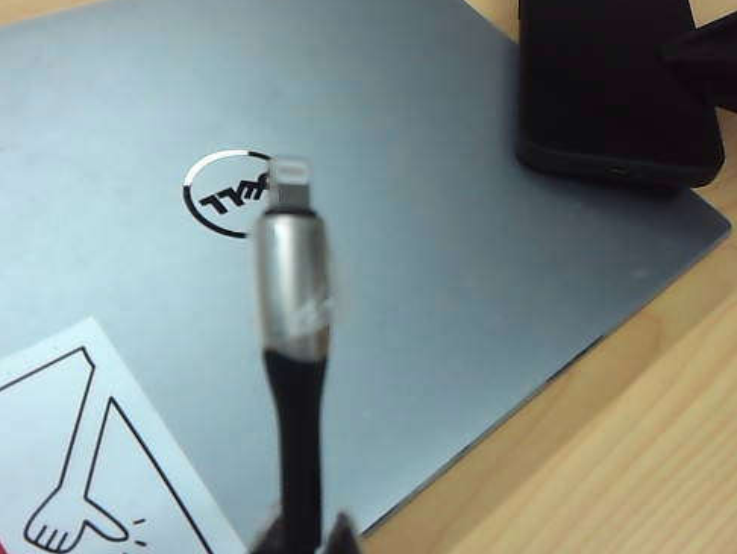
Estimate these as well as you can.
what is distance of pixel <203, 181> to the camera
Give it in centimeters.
23.8
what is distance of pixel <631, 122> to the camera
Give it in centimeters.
27.5
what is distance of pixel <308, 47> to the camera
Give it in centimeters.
29.1
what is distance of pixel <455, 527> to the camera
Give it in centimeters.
20.6
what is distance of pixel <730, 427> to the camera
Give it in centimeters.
24.5
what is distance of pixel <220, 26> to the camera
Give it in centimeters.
28.7
